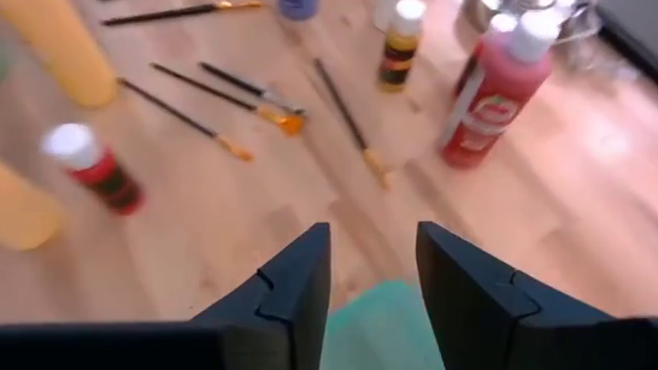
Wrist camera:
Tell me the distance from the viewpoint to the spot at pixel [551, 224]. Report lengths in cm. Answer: About 36.5 cm
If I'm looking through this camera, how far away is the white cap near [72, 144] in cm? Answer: About 27.0 cm
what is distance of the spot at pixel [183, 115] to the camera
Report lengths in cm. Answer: About 40.1 cm
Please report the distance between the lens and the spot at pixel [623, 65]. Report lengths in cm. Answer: About 45.6 cm
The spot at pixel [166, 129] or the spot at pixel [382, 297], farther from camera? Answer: The spot at pixel [166, 129]
